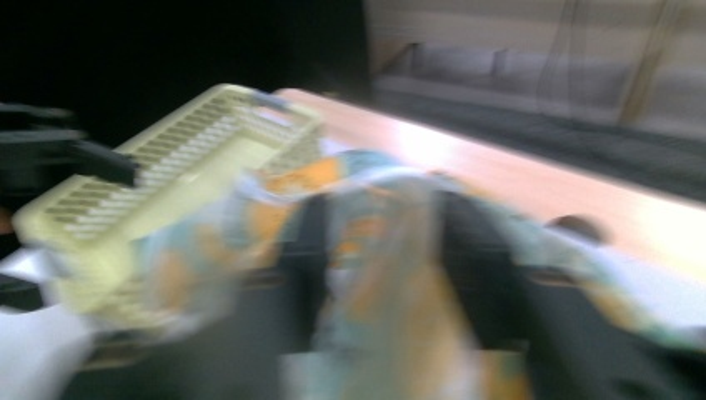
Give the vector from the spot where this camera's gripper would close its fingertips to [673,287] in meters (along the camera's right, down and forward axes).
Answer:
(0.241, 0.062, 0.167)

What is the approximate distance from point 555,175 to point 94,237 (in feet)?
1.828

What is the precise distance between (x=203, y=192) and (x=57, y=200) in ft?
0.516

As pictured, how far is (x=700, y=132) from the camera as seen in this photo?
4.063 feet

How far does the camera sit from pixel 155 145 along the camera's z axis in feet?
1.565

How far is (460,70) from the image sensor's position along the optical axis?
1.840 meters

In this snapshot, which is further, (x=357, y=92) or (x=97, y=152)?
(x=357, y=92)

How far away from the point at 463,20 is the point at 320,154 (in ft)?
4.201

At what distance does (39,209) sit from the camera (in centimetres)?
40.0

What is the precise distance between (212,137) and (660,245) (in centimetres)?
54.4

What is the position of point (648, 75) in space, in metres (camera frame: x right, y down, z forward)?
(0.992, -0.413, 1.202)

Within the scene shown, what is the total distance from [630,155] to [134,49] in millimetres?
1506

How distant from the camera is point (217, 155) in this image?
537mm

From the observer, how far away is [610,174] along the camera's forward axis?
1.206 metres

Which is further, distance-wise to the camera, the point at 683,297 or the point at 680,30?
the point at 680,30

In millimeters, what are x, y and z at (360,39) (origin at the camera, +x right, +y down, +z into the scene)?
(30, -574, 1293)

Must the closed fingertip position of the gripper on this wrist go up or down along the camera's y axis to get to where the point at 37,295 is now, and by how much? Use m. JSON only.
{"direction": "down", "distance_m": 0.038}

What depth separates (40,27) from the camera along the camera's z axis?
0.651 m

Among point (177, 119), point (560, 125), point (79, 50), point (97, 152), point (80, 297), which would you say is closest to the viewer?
point (97, 152)

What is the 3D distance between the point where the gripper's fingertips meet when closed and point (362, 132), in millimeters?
439

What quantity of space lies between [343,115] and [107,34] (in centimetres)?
53.8

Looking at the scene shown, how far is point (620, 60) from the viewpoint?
3.989 feet

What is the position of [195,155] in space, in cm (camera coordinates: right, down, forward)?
(-22.6, -6.3, 52.1)

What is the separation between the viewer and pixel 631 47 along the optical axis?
1.173 meters

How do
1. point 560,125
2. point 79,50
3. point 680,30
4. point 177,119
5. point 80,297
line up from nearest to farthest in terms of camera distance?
point 80,297 < point 177,119 < point 79,50 < point 680,30 < point 560,125

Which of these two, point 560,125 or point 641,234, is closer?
point 641,234

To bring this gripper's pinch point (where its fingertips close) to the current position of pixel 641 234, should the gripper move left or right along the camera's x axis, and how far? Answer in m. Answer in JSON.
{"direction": "right", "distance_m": 0.262}
